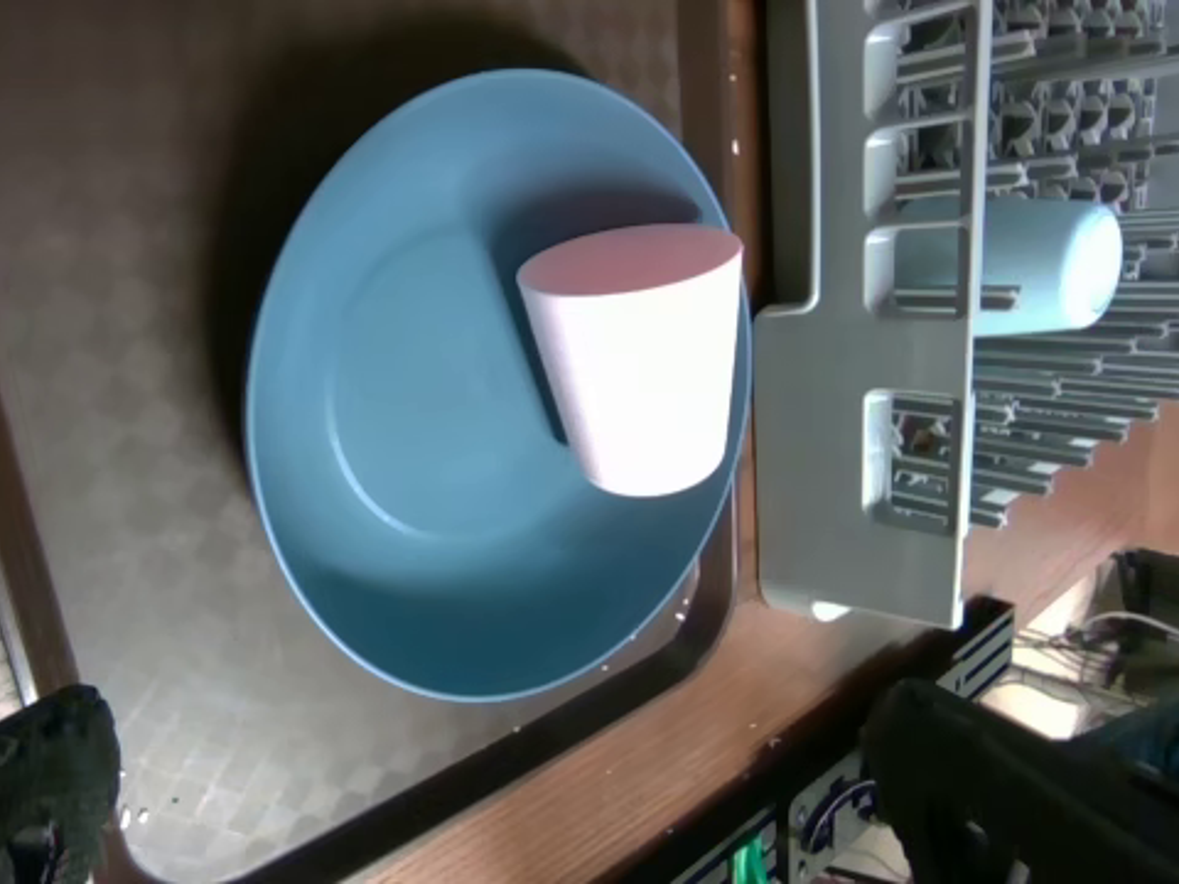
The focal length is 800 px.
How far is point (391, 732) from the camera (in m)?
0.304
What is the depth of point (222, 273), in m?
0.240
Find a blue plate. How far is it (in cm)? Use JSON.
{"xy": [477, 573], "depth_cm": 30.9}
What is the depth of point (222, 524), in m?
0.252
